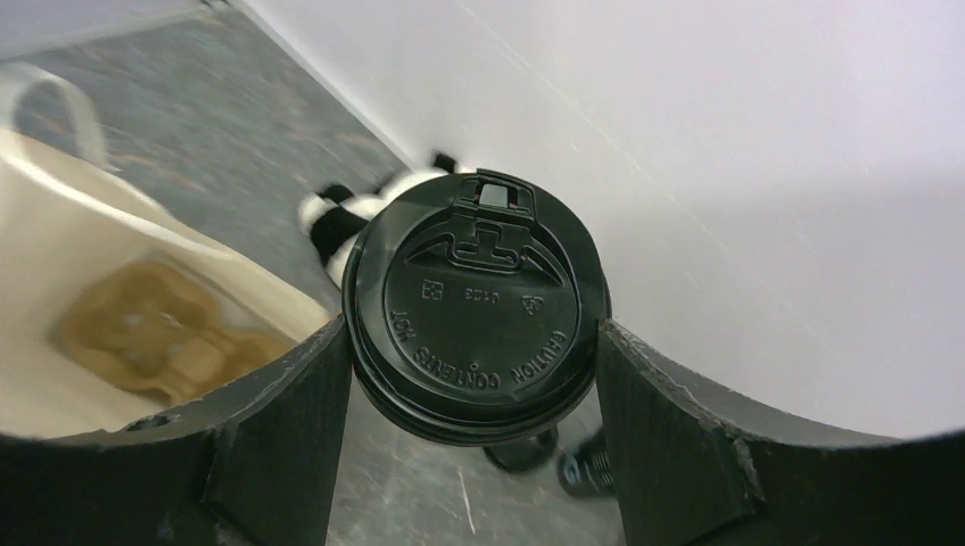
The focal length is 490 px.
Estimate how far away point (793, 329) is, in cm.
60.0
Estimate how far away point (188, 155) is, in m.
0.601
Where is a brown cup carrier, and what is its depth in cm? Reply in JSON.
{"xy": [142, 330], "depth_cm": 43.7}
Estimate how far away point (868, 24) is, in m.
0.425
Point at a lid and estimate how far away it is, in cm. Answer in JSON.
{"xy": [477, 298], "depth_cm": 14.6}
